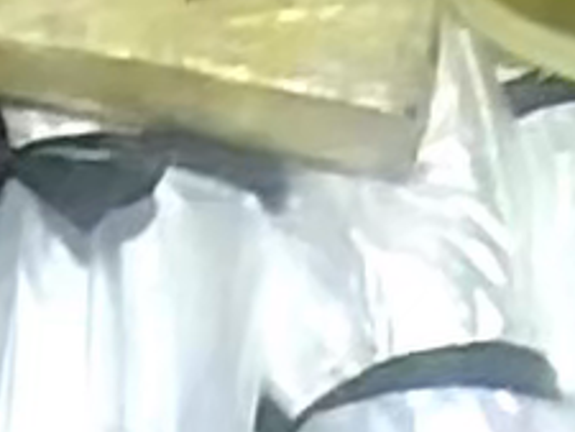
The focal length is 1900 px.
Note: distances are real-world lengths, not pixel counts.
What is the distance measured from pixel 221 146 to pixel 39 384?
9.7cm

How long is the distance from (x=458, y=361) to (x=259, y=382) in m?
0.05

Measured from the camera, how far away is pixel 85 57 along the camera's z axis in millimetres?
493

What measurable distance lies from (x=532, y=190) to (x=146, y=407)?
0.14 metres

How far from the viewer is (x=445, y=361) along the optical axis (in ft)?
1.54

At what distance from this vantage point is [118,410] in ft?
1.44

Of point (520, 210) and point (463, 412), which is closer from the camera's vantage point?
point (463, 412)

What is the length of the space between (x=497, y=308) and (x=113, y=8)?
12.6 centimetres

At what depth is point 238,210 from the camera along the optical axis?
502 mm

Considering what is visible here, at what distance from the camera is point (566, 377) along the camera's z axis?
1.595 ft

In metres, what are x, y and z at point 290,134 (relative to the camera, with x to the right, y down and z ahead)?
(0.001, -0.021, 0.495)

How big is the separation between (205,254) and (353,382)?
5.0 centimetres

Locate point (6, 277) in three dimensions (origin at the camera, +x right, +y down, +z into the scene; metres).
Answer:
(-0.069, 0.015, 0.466)

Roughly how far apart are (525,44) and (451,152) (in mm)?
49

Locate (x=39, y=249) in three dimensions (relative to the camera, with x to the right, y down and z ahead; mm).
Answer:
(-62, 8, 472)

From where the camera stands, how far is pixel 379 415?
46.2 cm

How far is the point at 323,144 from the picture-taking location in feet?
1.63

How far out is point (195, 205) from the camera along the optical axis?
500 mm

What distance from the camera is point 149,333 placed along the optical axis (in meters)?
0.46
